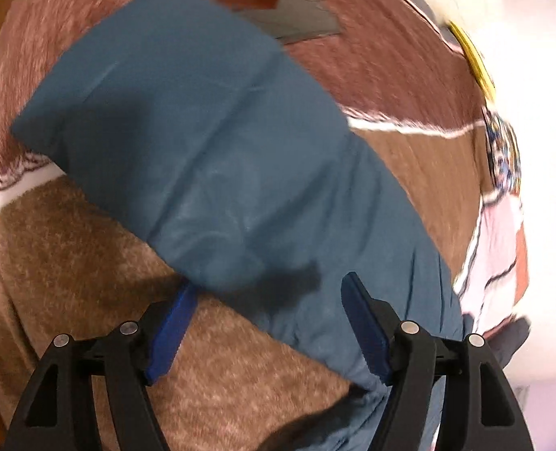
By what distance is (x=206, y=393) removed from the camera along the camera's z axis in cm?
11.2

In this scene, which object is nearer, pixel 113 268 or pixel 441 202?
pixel 113 268

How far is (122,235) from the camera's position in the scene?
0.303 feet

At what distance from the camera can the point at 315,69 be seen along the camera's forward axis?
16.8 cm

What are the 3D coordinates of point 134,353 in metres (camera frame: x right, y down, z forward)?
(-0.043, 0.040, 0.060)

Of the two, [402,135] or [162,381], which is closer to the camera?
[162,381]

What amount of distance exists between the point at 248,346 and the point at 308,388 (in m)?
0.07

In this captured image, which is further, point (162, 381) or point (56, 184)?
point (162, 381)

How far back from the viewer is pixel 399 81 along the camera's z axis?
0.27 m

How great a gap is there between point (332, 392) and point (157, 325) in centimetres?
16.2

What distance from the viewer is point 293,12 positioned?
6.26 inches

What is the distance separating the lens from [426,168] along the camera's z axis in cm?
28.9

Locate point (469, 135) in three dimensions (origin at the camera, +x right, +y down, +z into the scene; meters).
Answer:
(0.804, -0.362, 0.765)

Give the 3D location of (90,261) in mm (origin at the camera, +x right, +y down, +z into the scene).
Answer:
(-78, 16, 83)

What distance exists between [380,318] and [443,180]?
366 mm

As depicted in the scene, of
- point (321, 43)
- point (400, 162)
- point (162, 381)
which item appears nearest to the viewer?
point (162, 381)

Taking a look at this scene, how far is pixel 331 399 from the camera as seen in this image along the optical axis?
166mm

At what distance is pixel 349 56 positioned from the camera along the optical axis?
0.20m

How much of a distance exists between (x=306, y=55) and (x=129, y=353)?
0.21 m

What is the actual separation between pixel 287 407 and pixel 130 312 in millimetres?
127

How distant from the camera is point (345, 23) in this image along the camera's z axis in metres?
0.21

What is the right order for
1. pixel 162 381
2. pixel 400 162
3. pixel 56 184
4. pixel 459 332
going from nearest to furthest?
1. pixel 56 184
2. pixel 162 381
3. pixel 400 162
4. pixel 459 332
